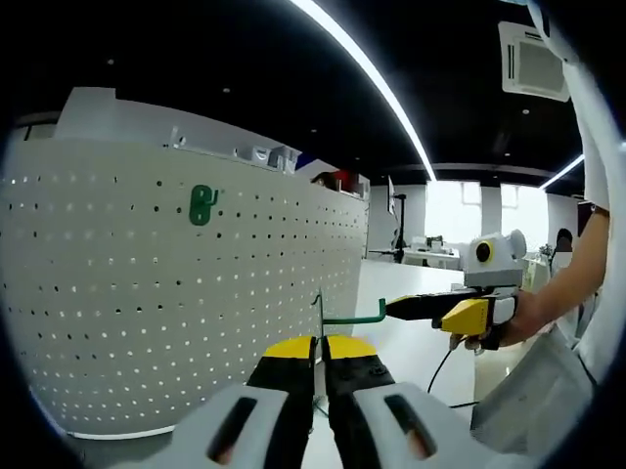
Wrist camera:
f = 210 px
Input: How far away from the viewer does the surface at [460, 238] sit? Tell me briefly.
Output: About 176.4 inches from the camera.
Input: distance from camera to the surface at [211, 269]? Tell me briefly.
Output: I'd estimate 8.6 inches.
Input: which one closer to camera, the surface at [305, 161] or the surface at [200, 195]? Tell me briefly.
Output: The surface at [200, 195] is nearer.
